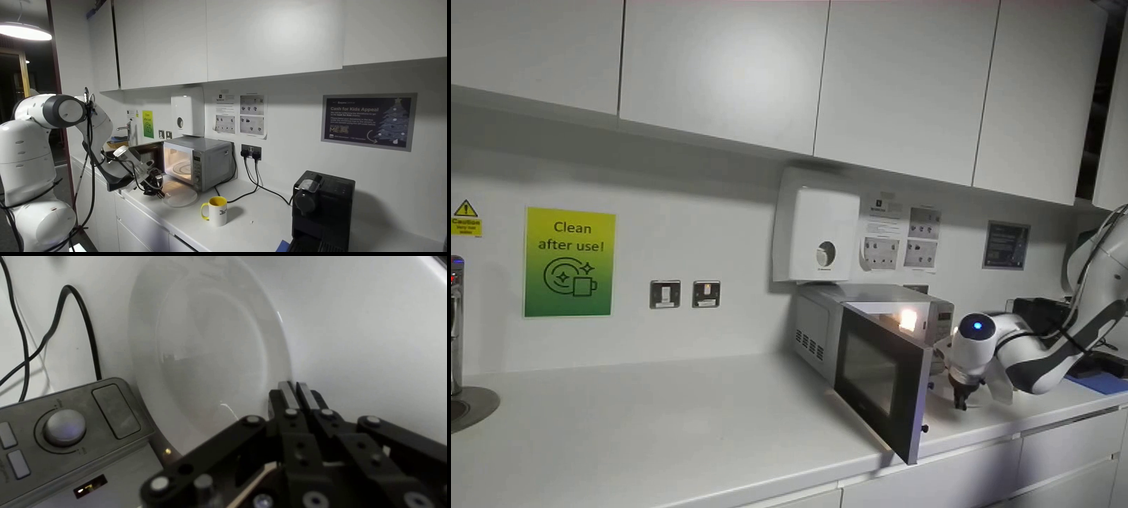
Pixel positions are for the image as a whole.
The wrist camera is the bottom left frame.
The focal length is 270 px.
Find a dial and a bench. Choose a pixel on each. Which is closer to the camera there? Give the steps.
Dial: at (65, 428), depth ≈ 23.6 cm
Bench: at (366, 324), depth ≈ 14.7 cm
Compare the depths: 14.7 < 23.6
Answer: bench
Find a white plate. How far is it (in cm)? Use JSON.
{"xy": [212, 344], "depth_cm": 22.5}
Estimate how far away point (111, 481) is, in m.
0.268
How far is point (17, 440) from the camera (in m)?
0.223
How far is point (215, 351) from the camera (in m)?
0.224
